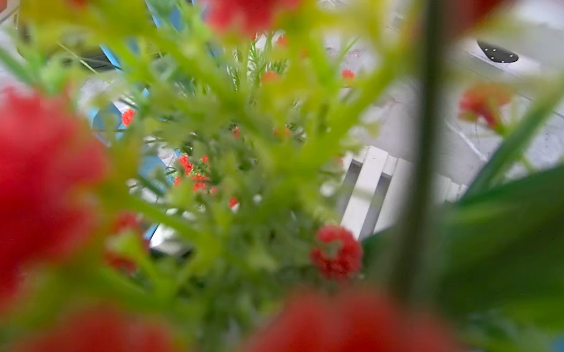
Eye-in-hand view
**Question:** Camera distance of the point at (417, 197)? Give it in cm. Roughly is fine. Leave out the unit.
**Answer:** 7

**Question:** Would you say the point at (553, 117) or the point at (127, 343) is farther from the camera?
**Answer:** point at (553, 117)

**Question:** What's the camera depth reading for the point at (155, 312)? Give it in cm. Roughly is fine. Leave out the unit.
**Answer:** 7

